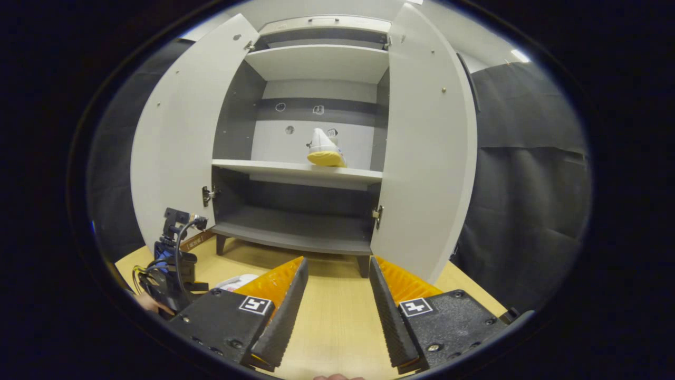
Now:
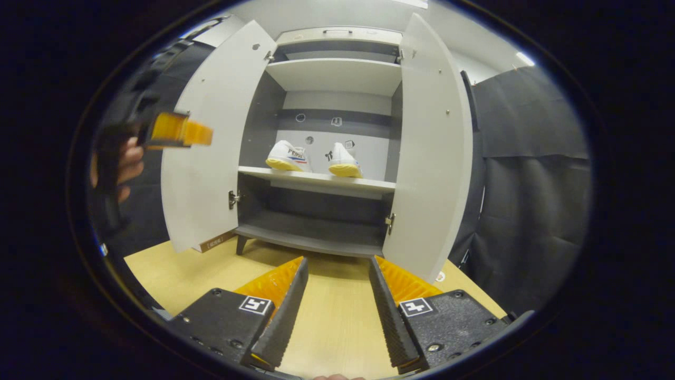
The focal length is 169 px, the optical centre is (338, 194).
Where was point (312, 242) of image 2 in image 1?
[295, 239]
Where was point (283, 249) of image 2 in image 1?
[264, 248]
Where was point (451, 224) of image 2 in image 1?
[456, 218]
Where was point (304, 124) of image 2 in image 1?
[284, 114]
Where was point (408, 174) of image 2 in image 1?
[396, 163]
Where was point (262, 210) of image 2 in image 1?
[241, 206]
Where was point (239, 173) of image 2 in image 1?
[213, 166]
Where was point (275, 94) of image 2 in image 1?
[254, 84]
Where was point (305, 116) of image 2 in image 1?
[285, 106]
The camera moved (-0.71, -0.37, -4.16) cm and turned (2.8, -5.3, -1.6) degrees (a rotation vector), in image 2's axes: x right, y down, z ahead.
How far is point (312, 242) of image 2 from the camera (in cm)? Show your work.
Same point in image 1: (295, 239)
Lens distortion: too large to triangulate
Depth by eye ≈ 43.0 cm
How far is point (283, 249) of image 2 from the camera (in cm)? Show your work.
Same point in image 1: (264, 248)
Lens distortion: too large to triangulate
Depth by eye ≈ 56.8 cm
